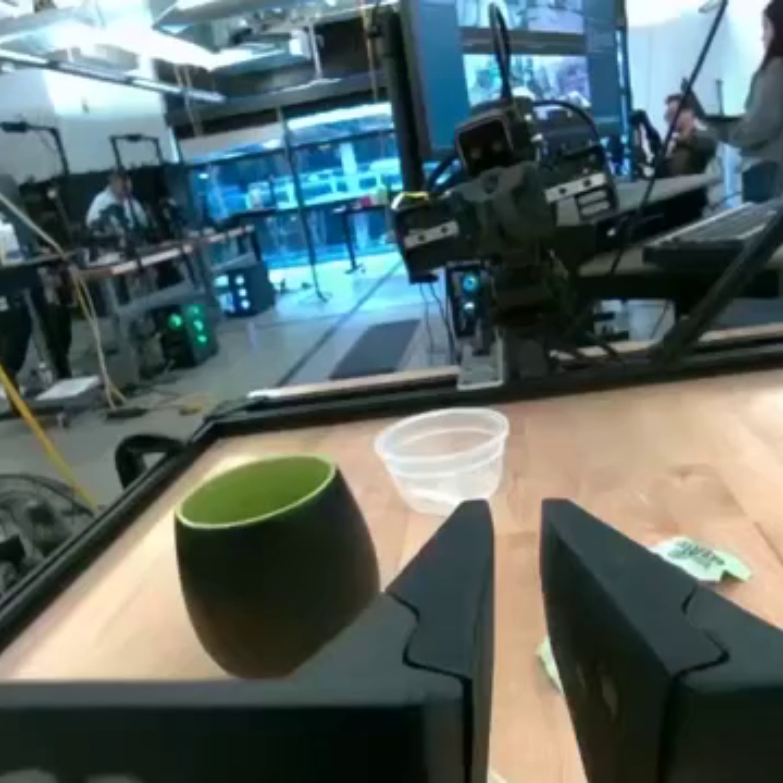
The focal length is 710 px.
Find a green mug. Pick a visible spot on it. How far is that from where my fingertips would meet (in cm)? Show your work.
Where the fingertips would meet: pixel (508, 521), depth ≈ 11.0 cm
Green mug: pixel (275, 547), depth ≈ 33.3 cm
Ahead = object depth - fingertip depth = 33.3 - 11.0 = 22.3 cm
Right of the fingertips ≈ -8.9 cm
Down from the fingertips ≈ 5.1 cm
Distance = √(ahead² + right² + down²) = √(22.3² + (-8.9)² + 5.1²) = 24.5 cm
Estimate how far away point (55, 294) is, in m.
4.695
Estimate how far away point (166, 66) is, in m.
5.613
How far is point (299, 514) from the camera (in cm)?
33.9
